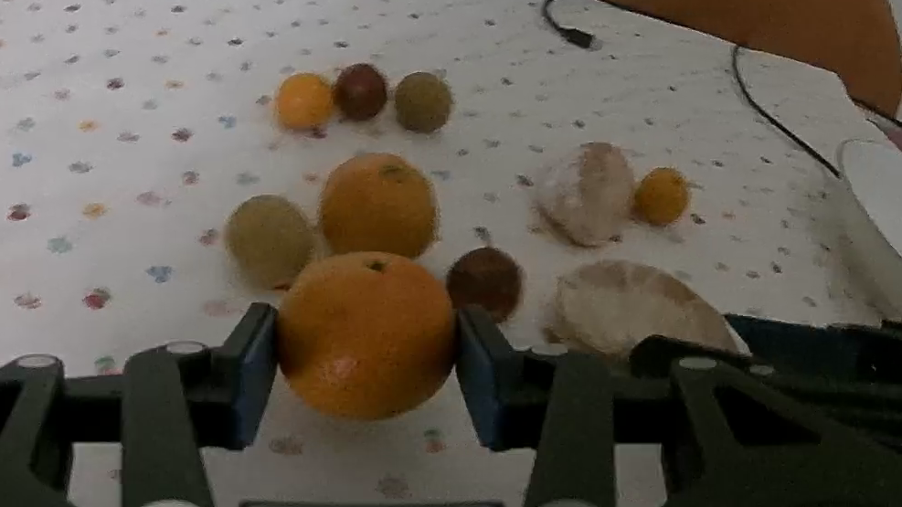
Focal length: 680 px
1. If a spotlight crossed the photo starting at the left edge, would it light the small orange at <303, 99> after or before lighting the centre?
Before.
2. Would lifting the small orange at <303, 99> straight up in the picture leave it on the left side of the image?
Yes.
